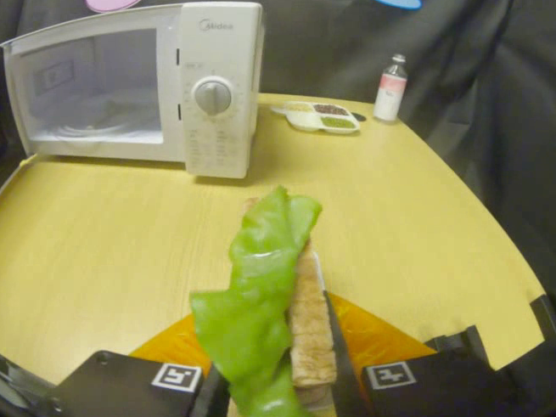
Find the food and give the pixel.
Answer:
(265, 295)

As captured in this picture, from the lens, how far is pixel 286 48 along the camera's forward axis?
0.593 meters

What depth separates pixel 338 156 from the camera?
1.501 feet

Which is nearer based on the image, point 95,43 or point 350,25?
point 95,43

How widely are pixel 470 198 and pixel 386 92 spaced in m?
0.347

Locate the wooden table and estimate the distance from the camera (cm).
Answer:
(90, 245), 25.4 cm

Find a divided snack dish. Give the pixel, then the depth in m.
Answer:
(319, 119), 0.550 m

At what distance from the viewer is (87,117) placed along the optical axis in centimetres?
34.5

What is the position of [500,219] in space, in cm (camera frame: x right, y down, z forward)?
(73.5, 6.6, 67.6)

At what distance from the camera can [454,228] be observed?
337 mm

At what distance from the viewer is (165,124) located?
32.5 cm

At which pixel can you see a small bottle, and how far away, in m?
[389, 91], 0.552 m

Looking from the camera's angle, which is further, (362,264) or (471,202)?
(471,202)

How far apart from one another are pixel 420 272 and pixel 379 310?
80mm

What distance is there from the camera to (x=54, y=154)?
13.30 inches

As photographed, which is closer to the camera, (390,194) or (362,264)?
(362,264)

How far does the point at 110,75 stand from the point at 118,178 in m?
0.172

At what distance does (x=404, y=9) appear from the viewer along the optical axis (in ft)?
1.594

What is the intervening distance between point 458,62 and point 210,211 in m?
0.873

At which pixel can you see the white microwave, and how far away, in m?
(133, 92), 0.321 m

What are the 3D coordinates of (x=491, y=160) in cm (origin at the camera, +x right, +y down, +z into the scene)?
(70.4, -15.7, 67.3)

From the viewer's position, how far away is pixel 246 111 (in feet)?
0.951
